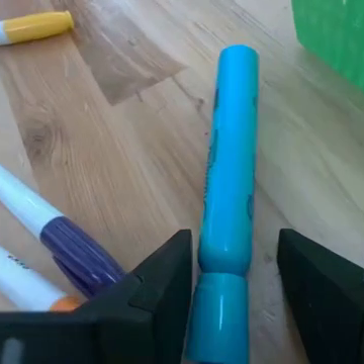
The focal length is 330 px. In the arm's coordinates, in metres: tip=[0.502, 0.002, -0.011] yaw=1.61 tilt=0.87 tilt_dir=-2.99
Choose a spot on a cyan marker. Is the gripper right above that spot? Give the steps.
Cyan marker: pixel (225, 173)
Where the gripper would land: (235, 239)
Gap right in the picture ≈ -0.001 m
Gap up in the picture ≈ 0.017 m
Picture right, in the arm's axes = (cos(yaw), sin(yaw)) = (cos(1.61), sin(1.61)) = (-0.039, 0.999)
Picture up, in the arm's axes = (-sin(yaw), cos(yaw)) = (-0.999, -0.039)
Move = gap right * picture right + gap up * picture up = -0.001 * (-0.039, 0.999) + 0.017 * (-0.999, -0.039) = (-0.017, -0.002) m
Goal = tip + move = (0.502, 0.002) + (-0.017, -0.002) = (0.485, 0.000) m
Distance to move = sqrt((-0.017)^2 + (-0.002)^2) = 0.017 m
Lined up (within 0.02 m)? 0.017 < 0.02, so yes
